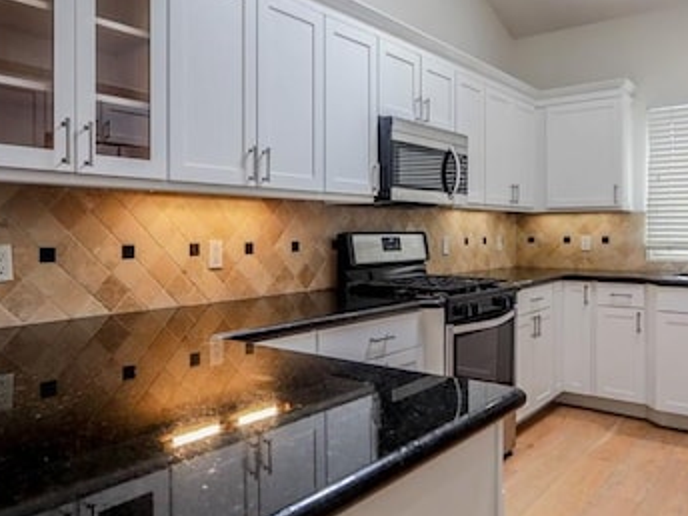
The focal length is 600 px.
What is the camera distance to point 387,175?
9.76ft

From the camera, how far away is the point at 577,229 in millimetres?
4620

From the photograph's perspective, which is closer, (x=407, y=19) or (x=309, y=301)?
(x=309, y=301)

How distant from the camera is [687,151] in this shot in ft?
13.5

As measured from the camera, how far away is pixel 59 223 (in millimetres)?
2079

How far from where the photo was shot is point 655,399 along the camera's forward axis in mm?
3738

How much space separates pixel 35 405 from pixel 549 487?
2.48 meters

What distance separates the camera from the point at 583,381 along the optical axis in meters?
4.03

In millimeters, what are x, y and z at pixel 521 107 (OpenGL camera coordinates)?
(1278, 1092, -4274)

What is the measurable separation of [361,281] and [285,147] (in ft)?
3.12

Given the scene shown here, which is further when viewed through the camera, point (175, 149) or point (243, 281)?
point (243, 281)

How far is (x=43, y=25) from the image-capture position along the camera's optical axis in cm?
173

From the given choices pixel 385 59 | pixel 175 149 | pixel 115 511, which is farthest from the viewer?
pixel 385 59

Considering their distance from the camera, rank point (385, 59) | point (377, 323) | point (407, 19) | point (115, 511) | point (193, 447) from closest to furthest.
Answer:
1. point (115, 511)
2. point (193, 447)
3. point (377, 323)
4. point (385, 59)
5. point (407, 19)

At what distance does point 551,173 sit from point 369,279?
2014mm

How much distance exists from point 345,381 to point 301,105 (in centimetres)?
160

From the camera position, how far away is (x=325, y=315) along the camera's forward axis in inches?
89.6

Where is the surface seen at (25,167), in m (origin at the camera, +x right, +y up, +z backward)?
(-0.89, 0.26, -1.70)

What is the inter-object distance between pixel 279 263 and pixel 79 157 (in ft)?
4.04

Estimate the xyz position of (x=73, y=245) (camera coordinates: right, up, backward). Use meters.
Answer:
(-0.94, 0.05, -2.12)

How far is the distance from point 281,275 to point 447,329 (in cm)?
82

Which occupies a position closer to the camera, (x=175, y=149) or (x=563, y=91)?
(x=175, y=149)

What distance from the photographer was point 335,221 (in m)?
3.21
